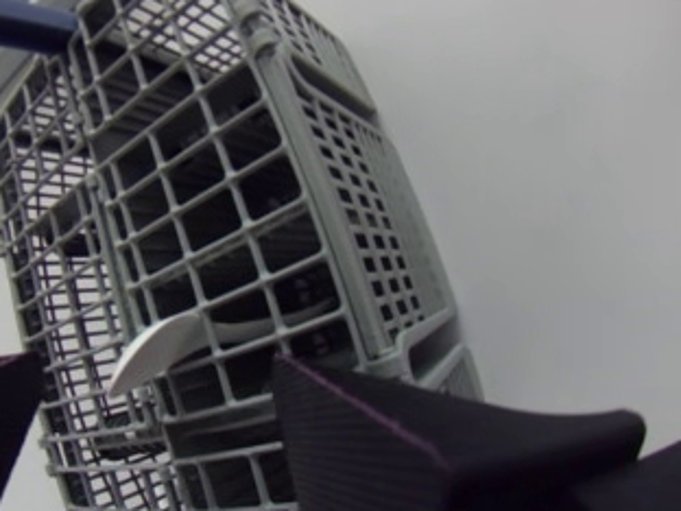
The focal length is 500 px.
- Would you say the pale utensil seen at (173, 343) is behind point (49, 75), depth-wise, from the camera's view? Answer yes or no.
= No.
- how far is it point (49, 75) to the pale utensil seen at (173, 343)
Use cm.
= 12.4
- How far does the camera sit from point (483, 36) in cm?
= 21.4
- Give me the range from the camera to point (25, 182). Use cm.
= 17.7
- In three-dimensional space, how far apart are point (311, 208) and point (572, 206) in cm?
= 13.7
